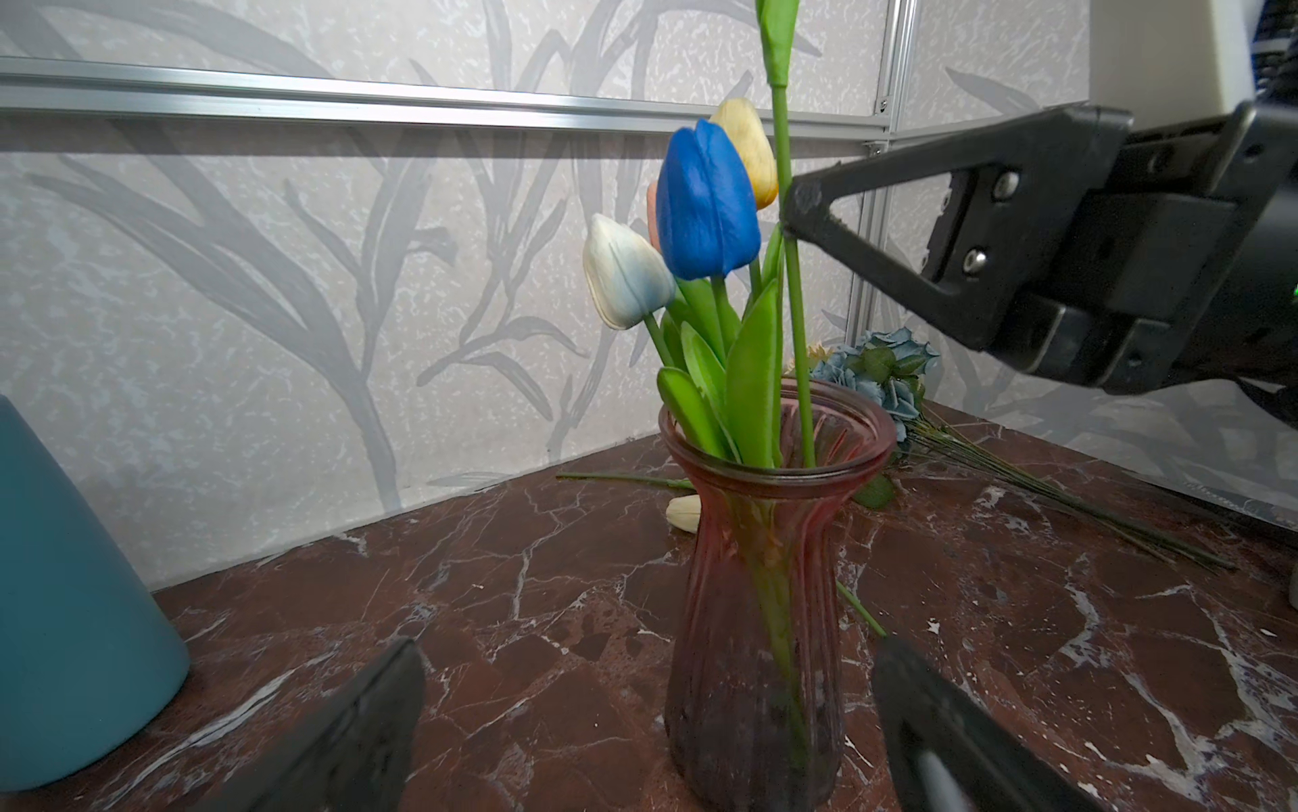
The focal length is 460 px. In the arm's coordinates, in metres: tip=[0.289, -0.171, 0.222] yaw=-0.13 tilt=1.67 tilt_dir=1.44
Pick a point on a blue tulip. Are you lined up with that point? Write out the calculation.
Blue tulip: pixel (705, 204)
Where the gripper would land if lowered vertically: below the image
Gap right in the image: about 0.019 m
Gap up in the image: about 0.067 m
Image right, in the arm's axes = (cos(yaw), sin(yaw)) = (cos(-0.13), sin(-0.13)) = (0.992, -0.130)
Image up, in the arm's axes = (-sin(yaw), cos(yaw)) = (0.130, 0.992)
Move = gap right * image right + gap up * image up = 0.019 * (0.992, -0.130) + 0.067 * (0.130, 0.992) = (0.028, 0.064) m
Goal = tip + move = (0.289, -0.171) + (0.028, 0.064) = (0.317, -0.107) m
Distance to move = sqrt(0.028^2 + 0.064^2) = 0.070 m
Lined up (within 0.02 m)? 0.070 >= 0.02, so no
